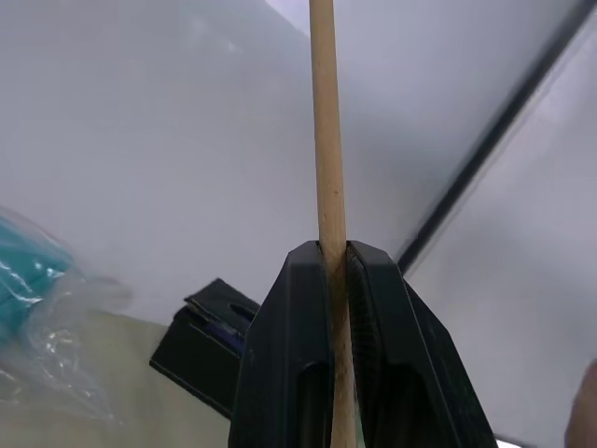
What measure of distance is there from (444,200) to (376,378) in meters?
0.86

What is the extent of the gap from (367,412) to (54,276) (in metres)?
0.37

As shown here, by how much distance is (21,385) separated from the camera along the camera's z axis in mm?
314

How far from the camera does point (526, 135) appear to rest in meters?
0.82

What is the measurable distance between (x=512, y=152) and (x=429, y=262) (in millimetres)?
315

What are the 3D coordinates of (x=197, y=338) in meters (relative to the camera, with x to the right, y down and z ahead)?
(-0.114, 0.128, 0.415)

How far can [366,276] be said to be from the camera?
0.246 ft

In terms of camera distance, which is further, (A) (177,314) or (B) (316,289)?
(A) (177,314)

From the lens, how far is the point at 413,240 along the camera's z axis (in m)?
0.89

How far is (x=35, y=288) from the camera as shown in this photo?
0.32 metres

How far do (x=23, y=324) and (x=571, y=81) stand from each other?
104.1 centimetres

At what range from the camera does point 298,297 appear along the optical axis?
0.07 m

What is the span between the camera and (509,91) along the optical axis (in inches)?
31.46

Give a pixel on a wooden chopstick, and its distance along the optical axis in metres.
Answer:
(323, 120), 0.101 metres

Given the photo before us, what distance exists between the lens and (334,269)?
93 mm

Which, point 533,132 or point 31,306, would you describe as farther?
point 533,132

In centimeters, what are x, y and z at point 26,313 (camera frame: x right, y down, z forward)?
(-23.9, 7.8, 32.0)

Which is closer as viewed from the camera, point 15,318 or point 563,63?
point 15,318
